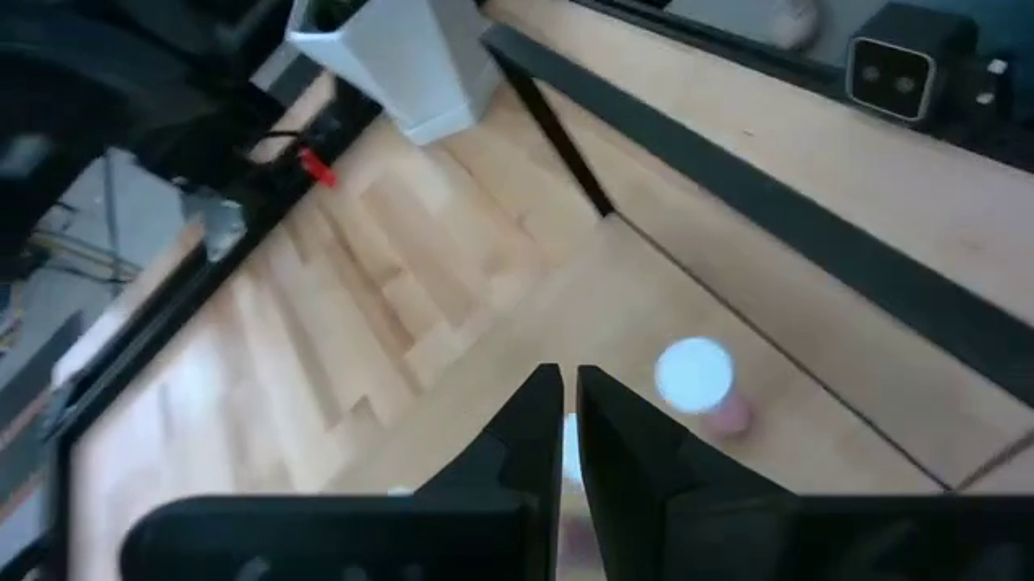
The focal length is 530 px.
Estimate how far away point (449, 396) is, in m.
0.31
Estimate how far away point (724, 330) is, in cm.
24.5
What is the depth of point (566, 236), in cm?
37.4
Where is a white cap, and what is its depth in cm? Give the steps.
Position in the image: (695, 363)
Opposite edges: (655, 375), (732, 375)
Size in the image = 732 - 655 = 77 px
Real size: about 2.6 cm
Depth = focal length * real size / size in the image = 530 * 2.6 / 77 = 17.9 cm
